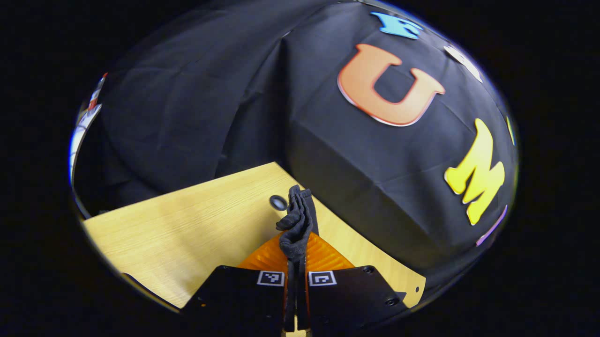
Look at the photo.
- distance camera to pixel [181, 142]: 481 millimeters
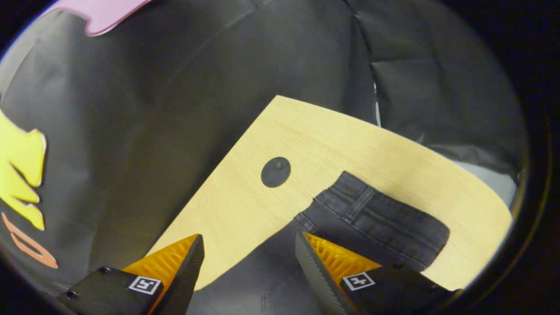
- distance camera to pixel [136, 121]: 243 millimeters
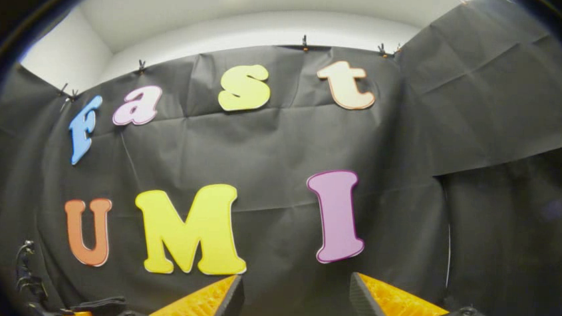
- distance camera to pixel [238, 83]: 1004 millimeters
